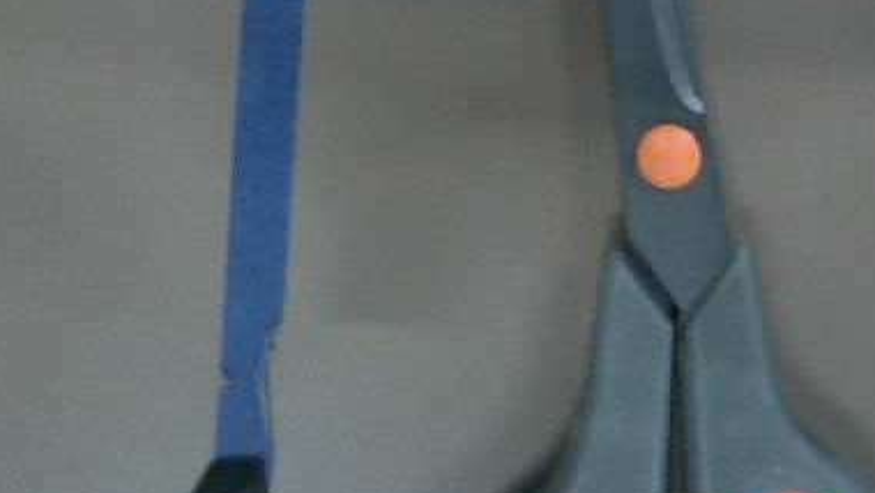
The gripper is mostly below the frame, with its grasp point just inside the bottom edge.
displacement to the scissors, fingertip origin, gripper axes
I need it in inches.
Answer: 0.5in right, 1.8in up and 0.5in forward, gripper frame.
